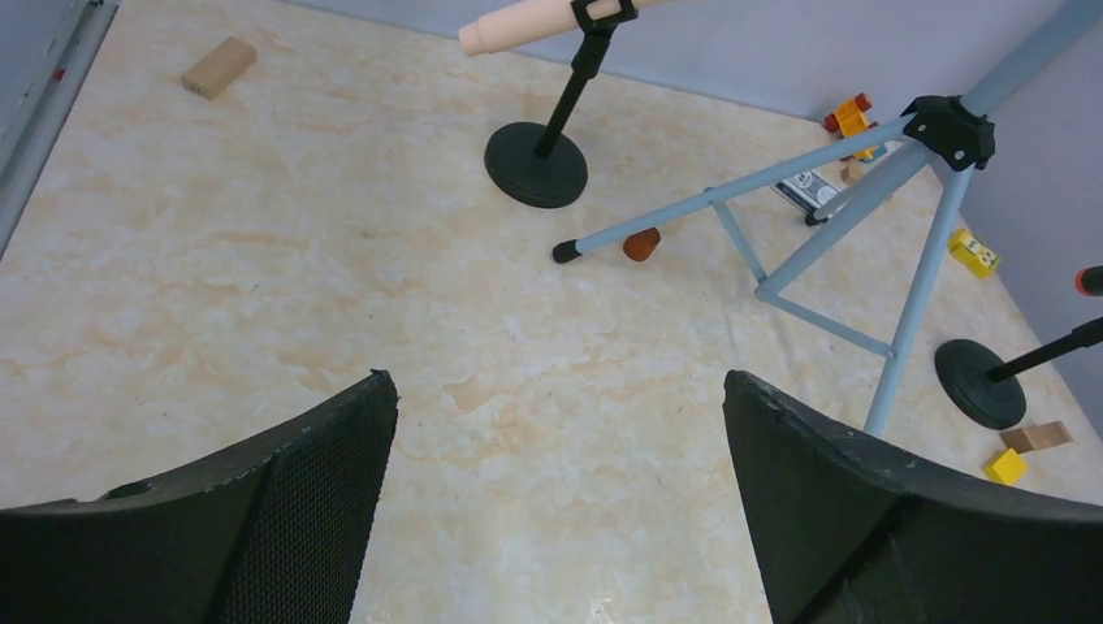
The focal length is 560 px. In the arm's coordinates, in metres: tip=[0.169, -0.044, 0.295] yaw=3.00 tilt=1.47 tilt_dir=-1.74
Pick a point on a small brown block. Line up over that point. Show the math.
Small brown block: pixel (640, 242)
Spot straight below the gripper: (425, 568)
Error right in the picture ≈ 0.168 m
Error up in the picture ≈ 0.310 m
Picture right, in the arm's axes = (cos(yaw), sin(yaw)) = (cos(3.00), sin(3.00)) = (-0.990, 0.141)
Picture up, in the arm's axes = (-sin(yaw), cos(yaw)) = (-0.141, -0.990)
Move = error right · picture right + error up · picture up = 0.168 · (-0.990, 0.141) + 0.310 · (-0.141, -0.990) = (-0.210, -0.283) m
Target = tip + move = (0.169, -0.044) + (-0.210, -0.283) = (-0.041, -0.327) m
Length of the move = √((-0.210)² + (-0.283)²) = 0.352 m
Lined up already (within 0.02 m)? 0.352 ≥ 0.02, so no
